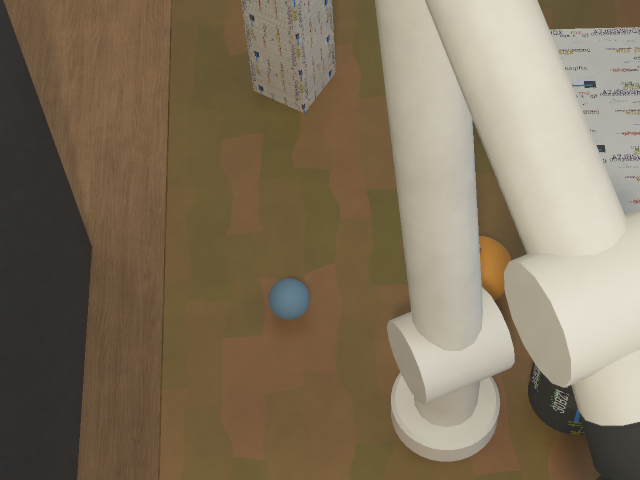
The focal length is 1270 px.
1. From where the camera stands, is the ball located at (289,299) or the surface at (520,119) closer? Use a full sentence.
In the comparison between the ball located at (289,299) and the surface at (520,119), the closer to the camera is the surface at (520,119).
2. If I'm looking through this camera, how far away is the surface at (604,335)? I need it in inches. Roughly is fine. Use a full sentence.
In this image, the depth of the surface at (604,335) is roughly 28 in.
3. When you look at this photo, can you tell me which of the two, the surface at (457,418) or the surface at (619,206), is positioned farther away from the camera that took it? Use a full sentence.
Between the surface at (457,418) and the surface at (619,206), the one lying at greater depth is the surface at (457,418).
4. what depth is the surface at (447,389) at
I need it in inches. Roughly is fine. Use a full sentence.
The distance between the lens and the surface at (447,389) is 43 in.
5. Which lies at a shorter distance from the camera: the surface at (491,193) or the surface at (632,274)? Use a full sentence.
Out of the surface at (491,193) and the surface at (632,274), closest to the camera is the surface at (632,274).
6. Report the point-to-point distance between the ball located at (289,299) and the surface at (520,119). I need it in inches. Roughly is fine. Use a full sentence.
The surface at (520,119) lies at a distance from the ball located at (289,299) of about 23 in.
